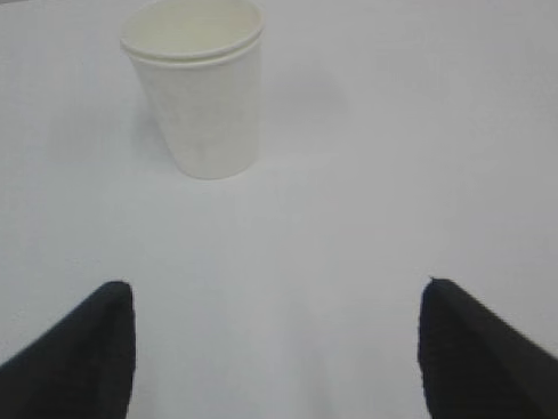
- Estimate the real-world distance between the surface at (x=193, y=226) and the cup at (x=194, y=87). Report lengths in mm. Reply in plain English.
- Somewhere around 73 millimeters.
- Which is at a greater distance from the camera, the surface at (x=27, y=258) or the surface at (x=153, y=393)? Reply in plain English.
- The surface at (x=27, y=258) is the more distant one.
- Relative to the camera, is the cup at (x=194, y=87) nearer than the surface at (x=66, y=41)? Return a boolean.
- True
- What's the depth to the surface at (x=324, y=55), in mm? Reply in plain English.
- 411 millimeters or so.
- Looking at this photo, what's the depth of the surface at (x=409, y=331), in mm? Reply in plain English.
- Depth: 244 millimeters.
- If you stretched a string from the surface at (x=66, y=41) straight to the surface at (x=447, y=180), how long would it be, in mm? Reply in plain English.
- Close to 327 millimeters.
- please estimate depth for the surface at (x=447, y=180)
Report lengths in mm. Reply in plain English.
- Looks like 307 millimeters.
